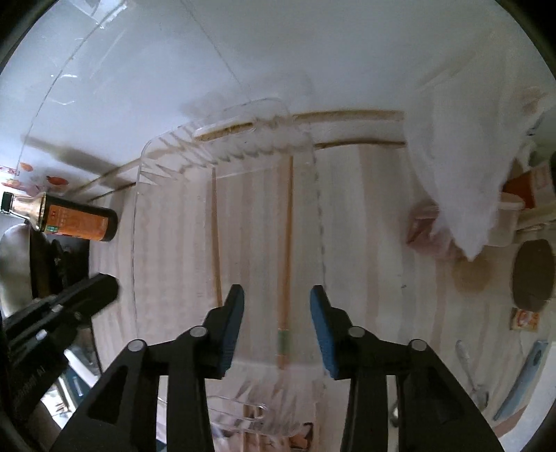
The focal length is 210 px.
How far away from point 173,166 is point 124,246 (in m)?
0.16

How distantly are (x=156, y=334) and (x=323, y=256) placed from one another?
0.25 meters

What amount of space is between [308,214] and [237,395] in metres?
0.23

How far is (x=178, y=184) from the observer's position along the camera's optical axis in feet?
0.85

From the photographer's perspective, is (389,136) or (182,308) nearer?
(389,136)

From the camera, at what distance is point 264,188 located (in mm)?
221

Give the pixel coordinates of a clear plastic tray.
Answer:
[138, 222]

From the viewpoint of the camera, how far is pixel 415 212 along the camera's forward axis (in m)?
0.18

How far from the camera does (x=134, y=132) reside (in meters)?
0.17

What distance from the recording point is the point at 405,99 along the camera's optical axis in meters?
0.13

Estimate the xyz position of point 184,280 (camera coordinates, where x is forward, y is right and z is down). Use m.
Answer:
(0.243, -0.112, 0.054)

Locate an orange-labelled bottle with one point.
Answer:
[75,222]

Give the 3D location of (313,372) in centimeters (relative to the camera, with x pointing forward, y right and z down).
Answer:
(19.2, 4.0, 14.3)

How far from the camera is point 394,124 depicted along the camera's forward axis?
0.515 ft

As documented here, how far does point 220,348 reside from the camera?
0.245 ft

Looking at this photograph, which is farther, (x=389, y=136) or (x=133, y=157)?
(x=133, y=157)

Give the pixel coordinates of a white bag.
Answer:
[462,167]

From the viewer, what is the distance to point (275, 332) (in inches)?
8.10

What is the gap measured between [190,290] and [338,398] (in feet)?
0.71

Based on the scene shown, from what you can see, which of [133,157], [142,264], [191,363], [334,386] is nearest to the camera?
[191,363]
